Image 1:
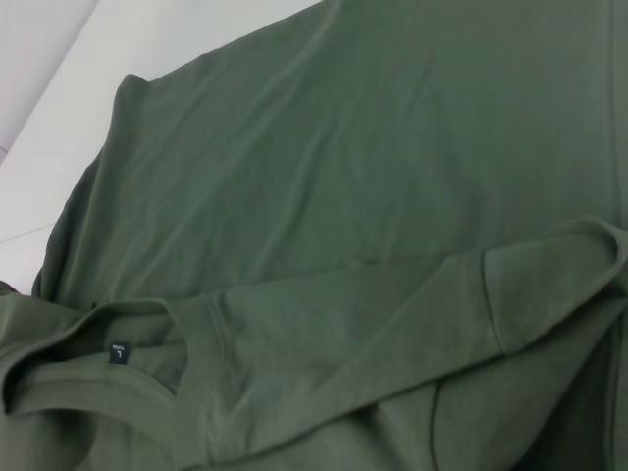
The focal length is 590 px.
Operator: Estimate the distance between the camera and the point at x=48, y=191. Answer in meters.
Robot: 0.689 m
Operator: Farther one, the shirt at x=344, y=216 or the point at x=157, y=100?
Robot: the point at x=157, y=100
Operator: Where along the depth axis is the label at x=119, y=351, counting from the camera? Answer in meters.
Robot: 0.385 m
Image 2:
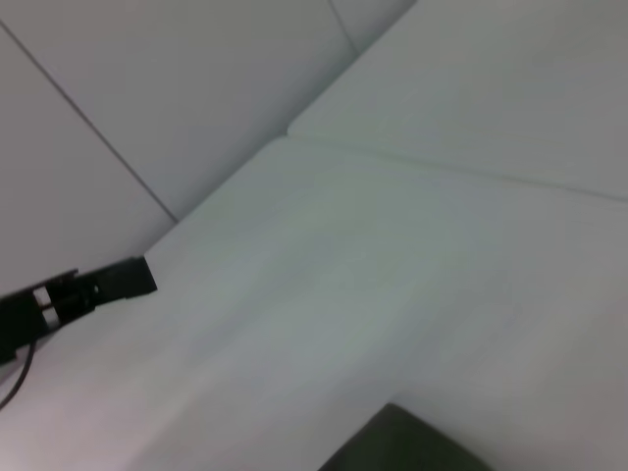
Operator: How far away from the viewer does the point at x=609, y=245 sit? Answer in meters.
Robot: 0.451 m
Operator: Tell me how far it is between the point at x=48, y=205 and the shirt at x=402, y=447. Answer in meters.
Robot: 0.571 m
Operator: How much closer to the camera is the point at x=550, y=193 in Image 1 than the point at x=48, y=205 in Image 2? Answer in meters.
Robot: 0.490 m
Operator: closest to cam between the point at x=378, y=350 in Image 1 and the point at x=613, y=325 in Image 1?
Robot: the point at x=613, y=325 in Image 1
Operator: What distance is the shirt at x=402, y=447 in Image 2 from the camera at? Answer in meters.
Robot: 0.394 m
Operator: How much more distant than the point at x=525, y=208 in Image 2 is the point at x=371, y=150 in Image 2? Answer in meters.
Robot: 0.199 m
